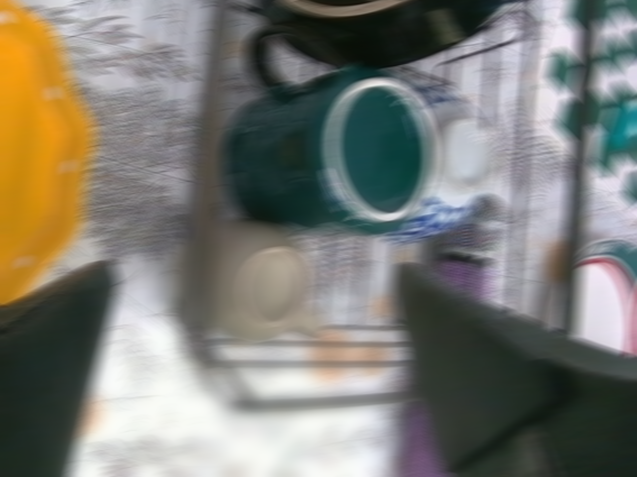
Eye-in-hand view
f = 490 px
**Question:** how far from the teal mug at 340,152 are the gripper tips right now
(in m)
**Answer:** 0.094 m.

